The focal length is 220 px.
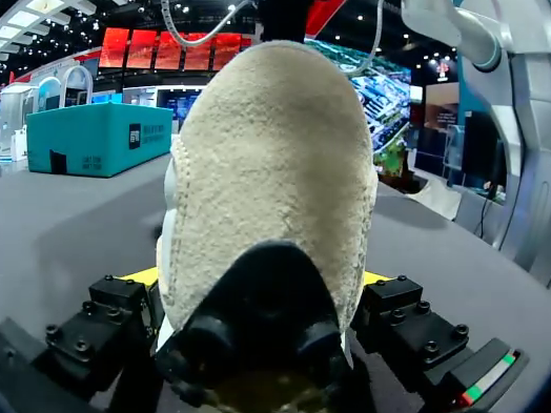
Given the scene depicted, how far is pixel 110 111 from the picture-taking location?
11.26 inches

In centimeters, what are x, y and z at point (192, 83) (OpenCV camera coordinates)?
(-208.3, -309.3, 474.0)

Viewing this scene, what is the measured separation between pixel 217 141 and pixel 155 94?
611.8cm

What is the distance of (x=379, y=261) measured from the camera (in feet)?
0.603

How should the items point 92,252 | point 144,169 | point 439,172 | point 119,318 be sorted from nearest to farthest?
point 119,318 < point 92,252 < point 144,169 < point 439,172

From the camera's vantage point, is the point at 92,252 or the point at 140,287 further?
the point at 92,252

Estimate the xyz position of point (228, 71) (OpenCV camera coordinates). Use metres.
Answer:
(-0.015, -0.043, 0.061)

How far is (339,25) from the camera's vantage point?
4.035 metres

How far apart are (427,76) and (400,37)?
1.153 metres

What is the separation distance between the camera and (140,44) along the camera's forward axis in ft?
12.516

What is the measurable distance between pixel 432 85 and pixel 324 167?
5.726 metres

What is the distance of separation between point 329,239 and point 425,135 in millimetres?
5487

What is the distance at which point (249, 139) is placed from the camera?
0.060m

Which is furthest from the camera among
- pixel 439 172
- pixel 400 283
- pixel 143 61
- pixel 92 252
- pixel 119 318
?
pixel 143 61

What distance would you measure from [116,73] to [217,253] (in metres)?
6.566

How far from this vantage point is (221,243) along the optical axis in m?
0.058

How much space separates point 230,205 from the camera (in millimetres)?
59

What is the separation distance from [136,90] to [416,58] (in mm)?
7373

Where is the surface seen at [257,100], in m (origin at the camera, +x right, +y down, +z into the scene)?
(-0.005, -0.031, 0.060)

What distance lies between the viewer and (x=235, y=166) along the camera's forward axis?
6.0 cm

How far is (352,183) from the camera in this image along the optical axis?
0.064 metres

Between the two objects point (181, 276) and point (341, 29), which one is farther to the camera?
point (341, 29)

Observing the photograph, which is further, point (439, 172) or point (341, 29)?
point (341, 29)
